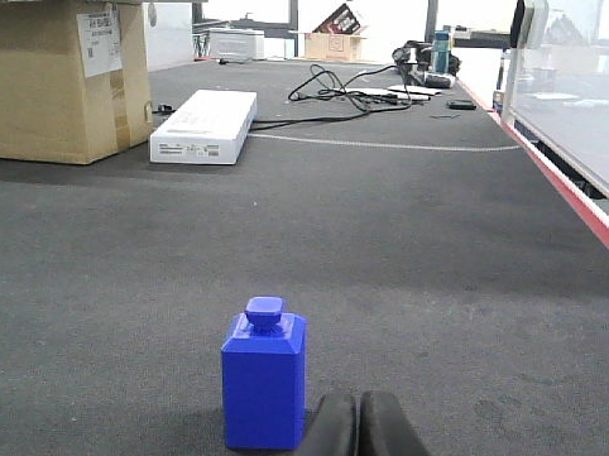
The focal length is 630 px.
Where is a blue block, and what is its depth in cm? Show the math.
Location: (265, 378)
Endpoints: (264, 297), (264, 449)
Apparent span = 449 - 297 = 152 px
Actual span: about 9.4 cm
Depth = focal length * actual span / apparent span = 630 * 9.4 / 152 = 39.0 cm
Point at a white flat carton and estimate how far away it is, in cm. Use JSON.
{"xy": [202, 128], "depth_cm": 111.9}
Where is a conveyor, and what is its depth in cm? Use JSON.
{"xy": [499, 316], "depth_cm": 57.9}
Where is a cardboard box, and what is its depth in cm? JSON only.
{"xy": [43, 75], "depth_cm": 96.1}
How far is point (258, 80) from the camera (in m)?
2.325
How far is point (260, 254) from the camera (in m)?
0.697
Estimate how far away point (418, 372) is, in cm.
48.0
